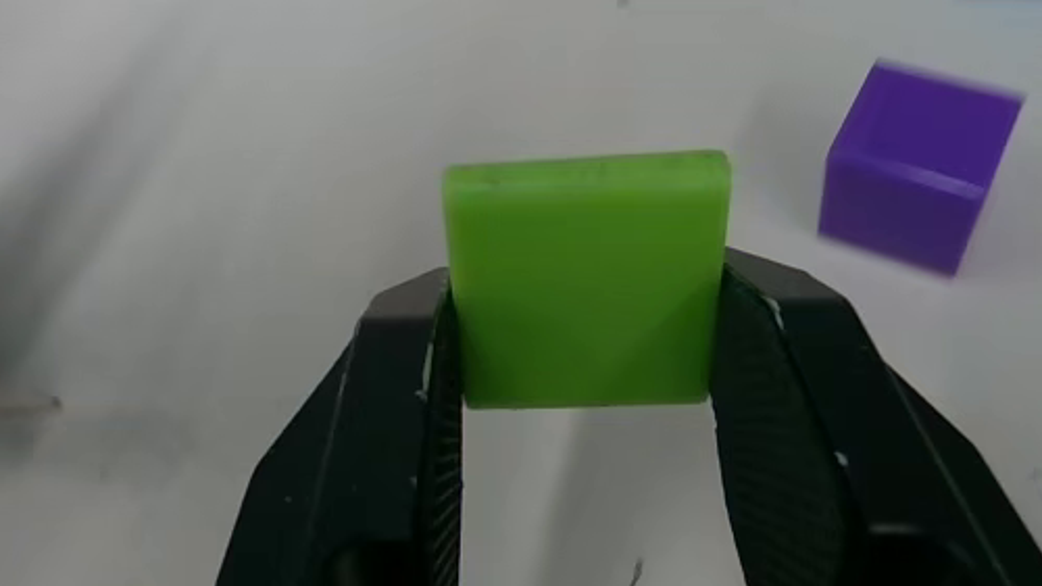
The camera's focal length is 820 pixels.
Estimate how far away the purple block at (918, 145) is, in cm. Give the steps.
Real size ≈ 3.8 cm
Edge pixels: (883, 254), (941, 78)
Size in the image = sqrt((941 - 883)^2 + (254 - 78)^2) = 185 px
Depth = focal length * real size / size in the image = 820 * 3.8 / 185 = 16.8 cm
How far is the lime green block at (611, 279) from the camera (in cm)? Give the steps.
Real size ≈ 2.8 cm
Edge pixels: (453, 285), (720, 276)
Size in the image = sqrt((720 - 453)^2 + (285 - 276)^2) = 267 px
Depth = focal length * real size / size in the image = 820 * 2.8 / 267 = 8.6 cm
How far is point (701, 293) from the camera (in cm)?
8.7
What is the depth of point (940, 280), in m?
0.168
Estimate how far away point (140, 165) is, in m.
0.255
